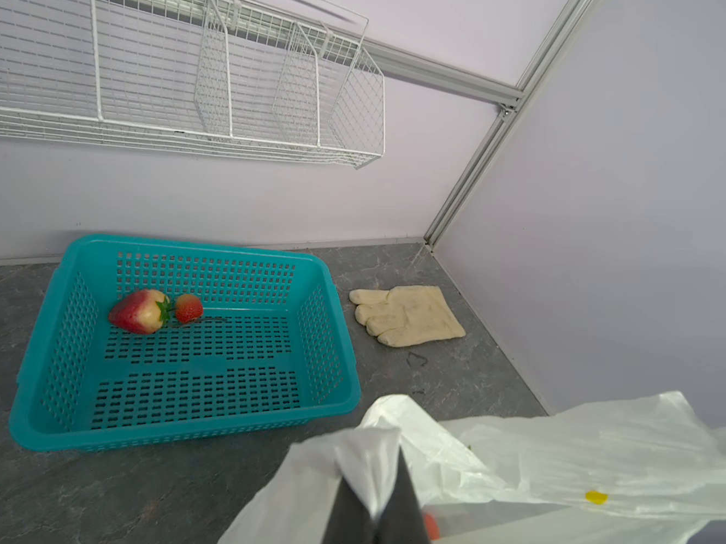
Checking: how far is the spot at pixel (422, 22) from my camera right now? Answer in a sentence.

From the lens, the spot at pixel (422, 22) is about 58.7 cm away.

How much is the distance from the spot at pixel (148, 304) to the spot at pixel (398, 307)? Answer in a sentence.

The segment joining the spot at pixel (148, 304) and the spot at pixel (398, 307) has a length of 45.6 cm.

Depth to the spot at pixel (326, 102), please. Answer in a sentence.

In this image, the depth of the spot at pixel (326, 102) is roughly 60.1 cm.

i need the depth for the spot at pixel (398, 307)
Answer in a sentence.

The range from the camera to the spot at pixel (398, 307) is 77.8 cm.

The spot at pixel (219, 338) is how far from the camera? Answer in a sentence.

Seen from the camera, the spot at pixel (219, 338) lies at a depth of 58.3 cm.

